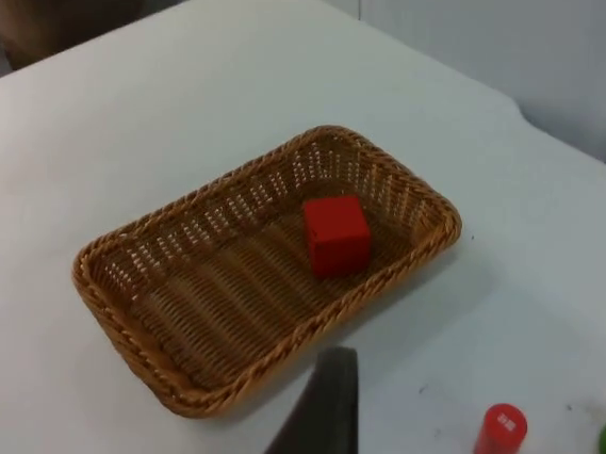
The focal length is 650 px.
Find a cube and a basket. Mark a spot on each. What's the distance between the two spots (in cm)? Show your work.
Cube: at (337, 229), depth ≈ 54.9 cm
Basket: at (205, 293), depth ≈ 57.0 cm
Gap across the image ≈ 12.9 cm
Depth gap = 57.0 − 54.9 = 2.1 cm
Distance = √(gap across the image² + depth gap²) = √(12.9² + 2.1²) = 13.1 cm
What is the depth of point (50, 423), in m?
0.495
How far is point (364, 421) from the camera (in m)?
0.499
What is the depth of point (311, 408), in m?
0.091
